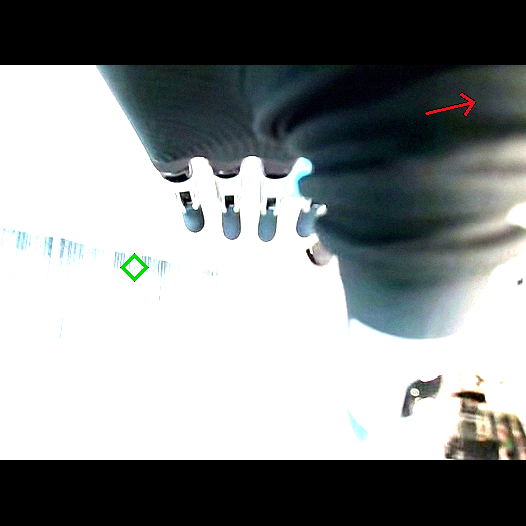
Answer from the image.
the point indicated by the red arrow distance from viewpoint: 39 millimetres
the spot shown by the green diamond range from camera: 708 millimetres
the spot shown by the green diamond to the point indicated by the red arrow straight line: 779 millimetres
